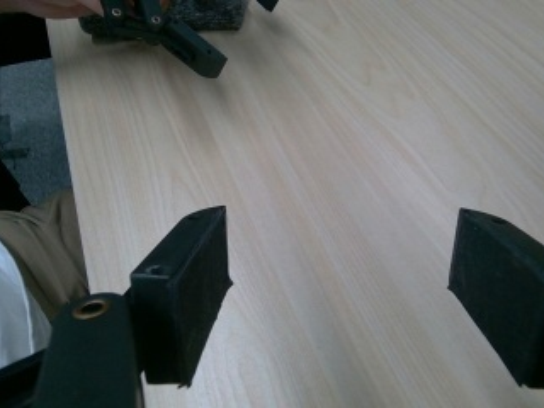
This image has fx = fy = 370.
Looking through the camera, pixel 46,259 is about 34.2 cm away.
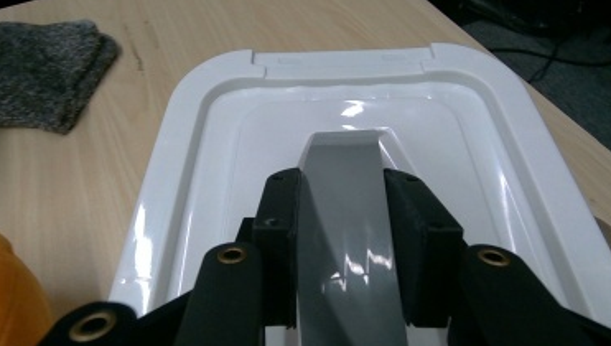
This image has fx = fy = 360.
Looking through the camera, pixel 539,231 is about 12.1 cm away.
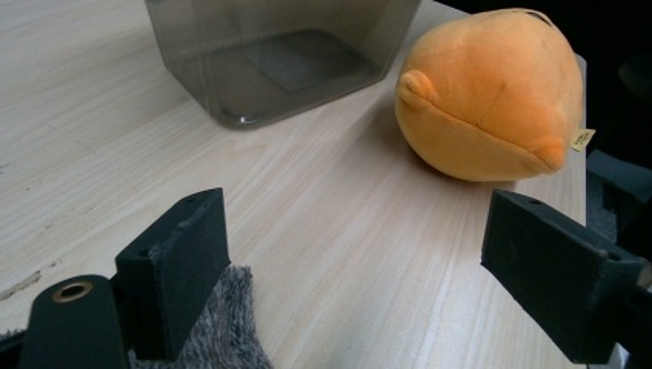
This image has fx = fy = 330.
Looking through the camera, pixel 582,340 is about 6.8 cm away.
